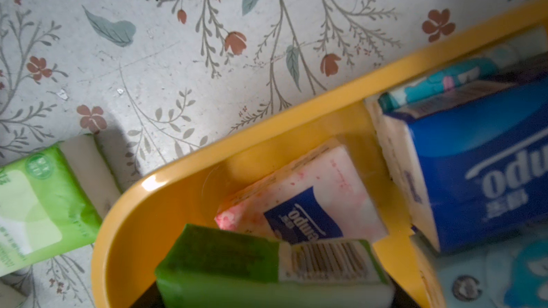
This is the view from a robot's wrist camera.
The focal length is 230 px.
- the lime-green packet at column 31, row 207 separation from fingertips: 132 mm
